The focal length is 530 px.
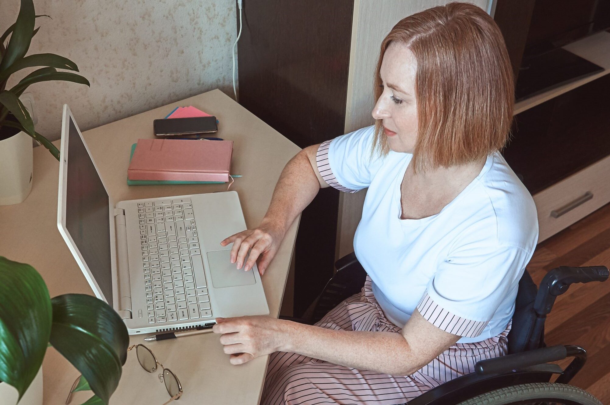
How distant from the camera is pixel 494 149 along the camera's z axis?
1.04 m

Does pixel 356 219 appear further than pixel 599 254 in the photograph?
No

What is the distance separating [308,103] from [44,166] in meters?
0.73

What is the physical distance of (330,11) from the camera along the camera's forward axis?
1319 millimetres

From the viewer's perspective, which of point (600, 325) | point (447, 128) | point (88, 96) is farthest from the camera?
point (600, 325)

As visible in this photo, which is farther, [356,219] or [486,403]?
[356,219]

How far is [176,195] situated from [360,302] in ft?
1.74

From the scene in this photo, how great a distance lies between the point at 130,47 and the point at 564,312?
181cm

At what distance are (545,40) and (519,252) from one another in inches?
41.5

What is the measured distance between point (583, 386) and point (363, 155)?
1.20 m

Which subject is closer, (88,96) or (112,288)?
(112,288)

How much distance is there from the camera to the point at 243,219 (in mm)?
1241

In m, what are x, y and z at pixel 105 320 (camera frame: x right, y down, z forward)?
(-0.23, 0.14, 0.62)

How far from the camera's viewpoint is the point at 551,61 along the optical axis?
6.09 feet

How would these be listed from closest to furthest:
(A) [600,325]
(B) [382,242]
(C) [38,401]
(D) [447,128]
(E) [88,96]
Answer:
(C) [38,401]
(D) [447,128]
(B) [382,242]
(E) [88,96]
(A) [600,325]

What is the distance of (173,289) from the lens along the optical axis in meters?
1.05

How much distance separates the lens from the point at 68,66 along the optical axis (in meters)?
1.19

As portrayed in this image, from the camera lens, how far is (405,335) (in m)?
1.05

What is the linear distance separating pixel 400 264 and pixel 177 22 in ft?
3.24

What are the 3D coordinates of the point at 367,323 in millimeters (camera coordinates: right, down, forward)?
(148, 287, 1263)

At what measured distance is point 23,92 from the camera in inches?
54.8

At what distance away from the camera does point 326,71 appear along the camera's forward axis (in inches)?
55.9

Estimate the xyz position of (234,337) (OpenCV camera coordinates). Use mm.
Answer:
(-127, 242, 955)
